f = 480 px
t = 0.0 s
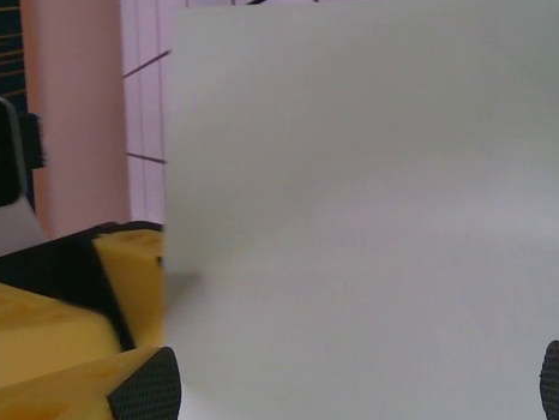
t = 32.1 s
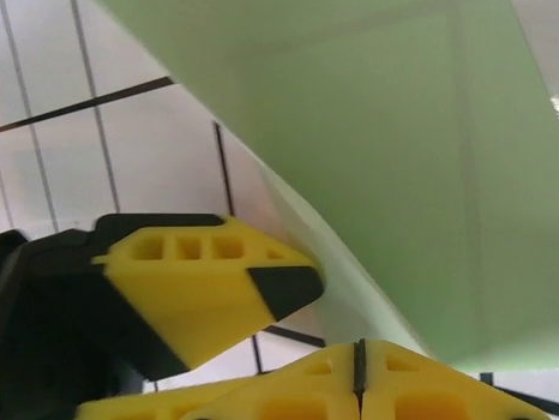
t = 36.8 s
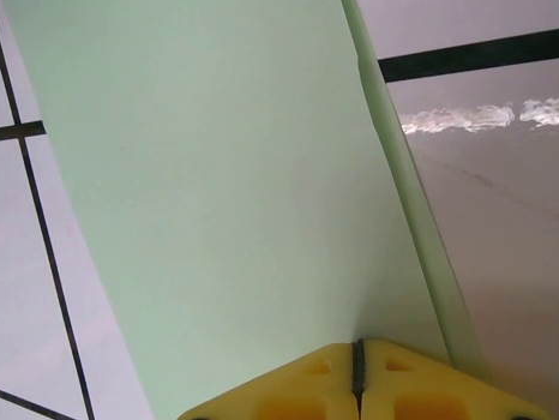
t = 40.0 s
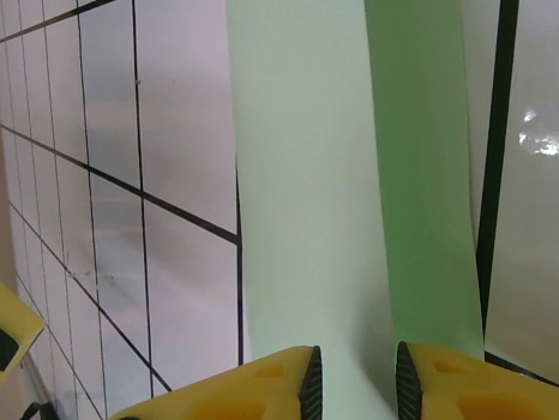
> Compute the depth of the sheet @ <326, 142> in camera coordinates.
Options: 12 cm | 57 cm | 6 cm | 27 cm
12 cm
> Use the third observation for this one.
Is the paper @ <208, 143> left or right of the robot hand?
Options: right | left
left
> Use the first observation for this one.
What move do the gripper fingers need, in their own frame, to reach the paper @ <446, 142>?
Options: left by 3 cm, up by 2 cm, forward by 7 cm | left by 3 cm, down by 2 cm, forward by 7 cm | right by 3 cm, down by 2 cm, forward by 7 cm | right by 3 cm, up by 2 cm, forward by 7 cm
right by 3 cm, up by 2 cm, forward by 7 cm
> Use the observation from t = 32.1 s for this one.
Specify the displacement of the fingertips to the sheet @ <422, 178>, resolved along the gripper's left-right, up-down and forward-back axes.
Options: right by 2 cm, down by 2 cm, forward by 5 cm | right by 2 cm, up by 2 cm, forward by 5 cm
right by 2 cm, up by 2 cm, forward by 5 cm
